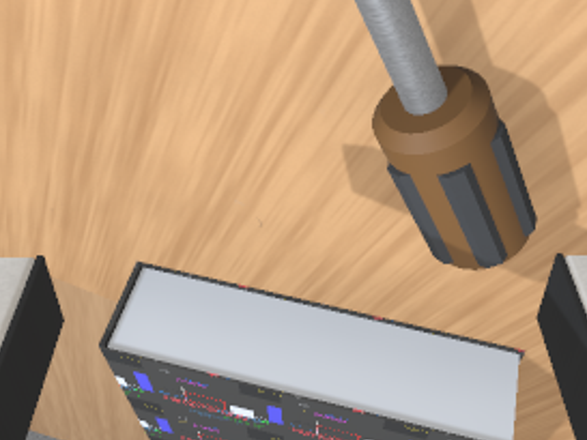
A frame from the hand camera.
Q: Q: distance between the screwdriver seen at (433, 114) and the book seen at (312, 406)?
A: The distance is about 14.1 centimetres.
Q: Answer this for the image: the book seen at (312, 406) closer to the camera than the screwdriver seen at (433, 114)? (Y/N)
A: N.
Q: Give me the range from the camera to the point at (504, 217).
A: Maybe 16.1 centimetres.
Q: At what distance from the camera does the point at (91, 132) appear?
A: Somewhere near 21.6 centimetres.
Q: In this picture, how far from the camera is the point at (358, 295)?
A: It's 25.7 centimetres away.
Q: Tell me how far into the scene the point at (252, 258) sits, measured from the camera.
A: Around 25.5 centimetres.
